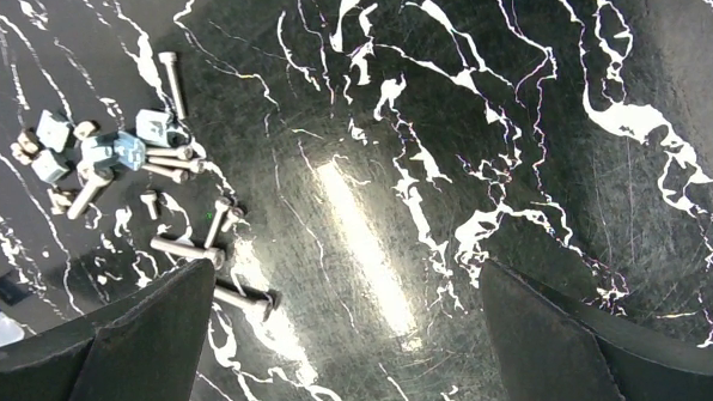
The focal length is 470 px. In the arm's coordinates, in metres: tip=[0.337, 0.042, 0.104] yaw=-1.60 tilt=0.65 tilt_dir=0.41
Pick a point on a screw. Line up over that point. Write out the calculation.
Screw: pixel (99, 177)
Where the gripper would land: (406, 196)
Gap right in the picture ≈ -0.182 m
Gap up in the picture ≈ 0.002 m
Picture right, in the arm's axes = (cos(yaw), sin(yaw)) = (cos(-1.60), sin(-1.60)) = (-0.029, -1.000)
Picture up, in the arm's axes = (-sin(yaw), cos(yaw)) = (1.000, -0.029)
Move = gap right × picture right + gap up × picture up = -0.182 × (-0.029, -1.000) + 0.002 × (1.000, -0.029) = (0.007, 0.182) m
Goal = tip + move = (0.337, 0.042) + (0.007, 0.182) = (0.344, 0.224) m
Distance to move = √(0.007² + 0.182²) = 0.182 m
Already lined up (within 0.02 m)? 0.182 ≥ 0.02, so no
